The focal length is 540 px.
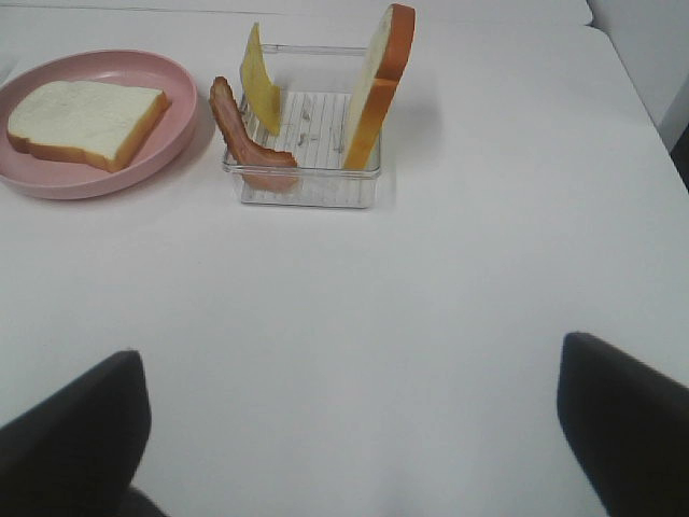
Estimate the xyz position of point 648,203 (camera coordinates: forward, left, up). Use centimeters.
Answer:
(48.6, -27.2, 3.2)

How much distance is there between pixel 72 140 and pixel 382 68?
29.2 centimetres

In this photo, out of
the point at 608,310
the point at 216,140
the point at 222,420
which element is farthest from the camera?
the point at 216,140

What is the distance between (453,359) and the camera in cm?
38.5

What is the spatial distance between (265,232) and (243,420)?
16.4cm

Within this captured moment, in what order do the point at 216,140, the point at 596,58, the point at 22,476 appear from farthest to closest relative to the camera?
the point at 596,58 → the point at 216,140 → the point at 22,476

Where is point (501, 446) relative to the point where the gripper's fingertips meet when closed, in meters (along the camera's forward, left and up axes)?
(0.225, -0.100, -0.101)

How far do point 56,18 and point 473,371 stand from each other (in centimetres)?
65.9

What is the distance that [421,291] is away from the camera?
422 millimetres

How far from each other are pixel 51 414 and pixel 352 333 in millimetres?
317

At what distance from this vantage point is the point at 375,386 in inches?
14.62

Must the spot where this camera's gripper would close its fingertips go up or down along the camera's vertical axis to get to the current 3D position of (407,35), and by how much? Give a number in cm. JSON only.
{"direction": "up", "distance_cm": 18.8}

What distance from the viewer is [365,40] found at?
2.159ft

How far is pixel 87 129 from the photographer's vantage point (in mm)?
507

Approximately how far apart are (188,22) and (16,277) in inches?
15.76

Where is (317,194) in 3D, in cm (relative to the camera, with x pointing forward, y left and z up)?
(46.7, 2.4, 3.9)

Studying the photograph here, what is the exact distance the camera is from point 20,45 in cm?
64.4

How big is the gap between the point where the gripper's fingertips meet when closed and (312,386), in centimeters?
26.1

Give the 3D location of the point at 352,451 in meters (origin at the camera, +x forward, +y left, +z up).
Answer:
(0.343, -0.005, -0.135)

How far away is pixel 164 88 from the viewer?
576 mm

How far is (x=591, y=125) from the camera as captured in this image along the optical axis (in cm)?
55.6

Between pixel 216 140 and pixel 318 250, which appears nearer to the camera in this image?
pixel 318 250

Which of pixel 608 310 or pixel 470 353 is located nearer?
pixel 470 353

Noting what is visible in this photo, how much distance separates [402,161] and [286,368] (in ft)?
0.78

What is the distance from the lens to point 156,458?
34.1 centimetres

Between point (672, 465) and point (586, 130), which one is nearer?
point (672, 465)

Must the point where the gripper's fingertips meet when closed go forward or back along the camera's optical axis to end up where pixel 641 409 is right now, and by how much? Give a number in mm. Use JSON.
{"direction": "back", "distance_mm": 30}
